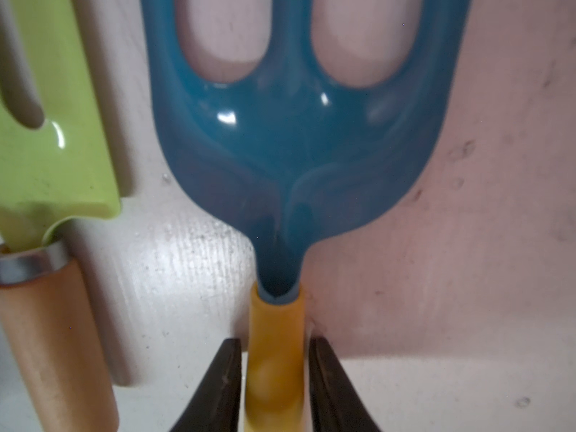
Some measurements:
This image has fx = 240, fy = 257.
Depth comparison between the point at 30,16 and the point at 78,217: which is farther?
the point at 78,217
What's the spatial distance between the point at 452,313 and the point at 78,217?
129 millimetres
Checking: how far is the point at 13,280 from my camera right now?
75 millimetres
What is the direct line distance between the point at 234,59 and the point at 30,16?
52 millimetres
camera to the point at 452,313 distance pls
83 millimetres
